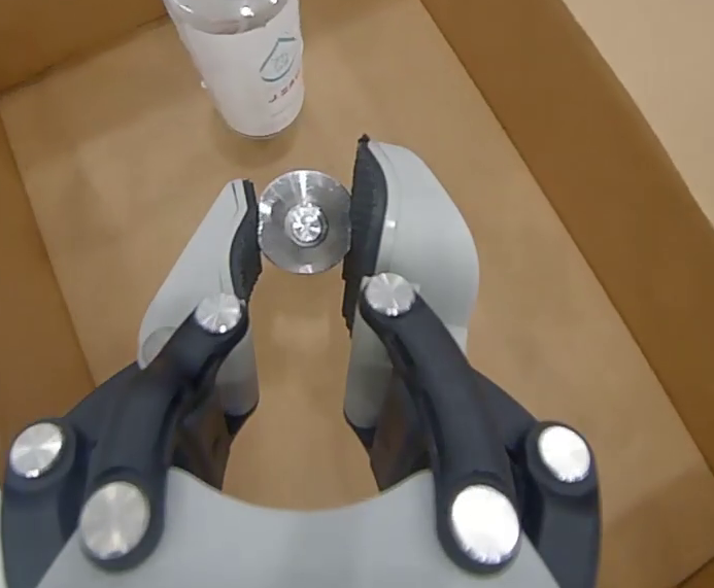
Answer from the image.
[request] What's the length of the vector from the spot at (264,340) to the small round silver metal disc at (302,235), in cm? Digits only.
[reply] 9.1
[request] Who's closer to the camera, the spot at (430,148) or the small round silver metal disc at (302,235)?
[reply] small round silver metal disc at (302,235)
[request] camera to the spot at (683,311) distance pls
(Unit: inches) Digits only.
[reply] 7.3
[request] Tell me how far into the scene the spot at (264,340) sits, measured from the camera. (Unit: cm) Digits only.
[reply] 21.1
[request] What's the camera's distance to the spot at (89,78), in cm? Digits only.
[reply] 21.0
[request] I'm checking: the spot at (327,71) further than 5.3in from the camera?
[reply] Yes
